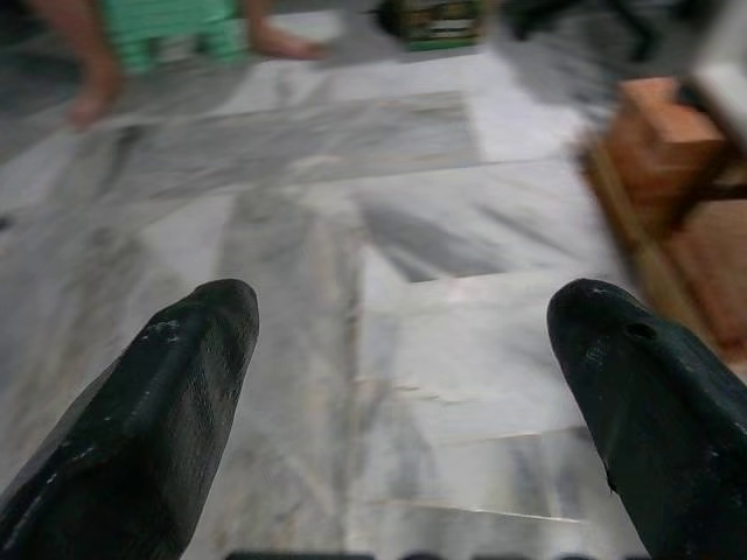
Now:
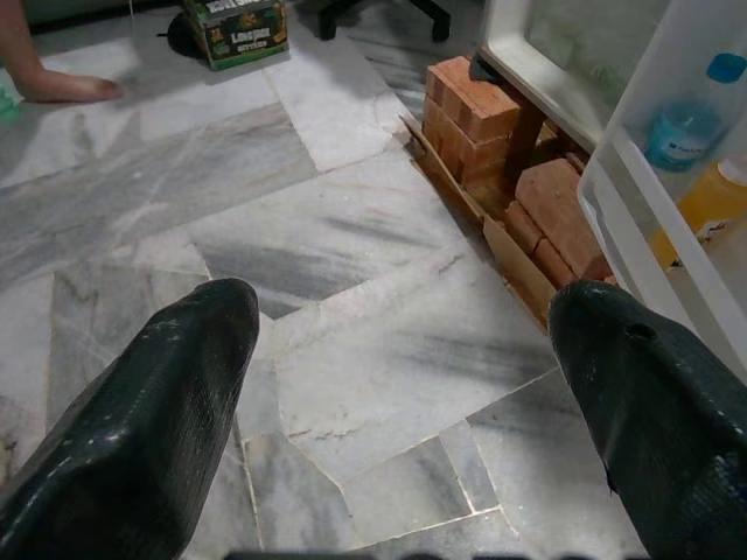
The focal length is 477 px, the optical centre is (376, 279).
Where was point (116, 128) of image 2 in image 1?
[313, 85]
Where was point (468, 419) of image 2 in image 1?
[575, 430]
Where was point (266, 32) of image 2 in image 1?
[469, 23]
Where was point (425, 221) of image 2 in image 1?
[577, 232]
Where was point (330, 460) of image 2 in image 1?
[430, 421]
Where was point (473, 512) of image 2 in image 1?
[553, 517]
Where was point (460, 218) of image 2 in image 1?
[614, 239]
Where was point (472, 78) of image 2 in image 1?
[670, 102]
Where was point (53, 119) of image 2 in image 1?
[264, 68]
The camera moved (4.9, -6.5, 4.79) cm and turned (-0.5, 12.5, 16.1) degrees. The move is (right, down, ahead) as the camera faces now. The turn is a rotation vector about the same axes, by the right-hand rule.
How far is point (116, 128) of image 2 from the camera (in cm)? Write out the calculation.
Match in image 1: (313, 85)
Lens distortion: small
Corrected for the turn = (313, 85) rotated by (0.5, -12.5, -16.1) degrees = (146, 109)
Parallax in x = 146 - 116 = 30 px
Pixels from centre = 146 - 376 = -230 px
Depth = (focal length * move right - pixels from centre * move ahead) / parallax = (477 * 4.9 - (-230) * 4.79) / 30 = (2337.3 - (-1101.7)) / 30 = 3439 / 30 = 114.6 cm
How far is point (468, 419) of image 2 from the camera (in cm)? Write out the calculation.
Match in image 1: (575, 430)
Lens distortion: small
Corrected for the turn = (575, 430) rotated by (0.5, -12.5, -16.1) degrees = (492, 372)
Parallax in y = 372 - 419 = -47 px
Pixels from centre = 372 - 279 = 93 px
Depth = (focal length * move down - pixels from centre * move ahead) / parallax = (477 * (-6.5) - 93 * 4.79) / (-47) = (-3100.5 - 445.47) / (-47) = -3545.97 / (-47) = 75.4 cm
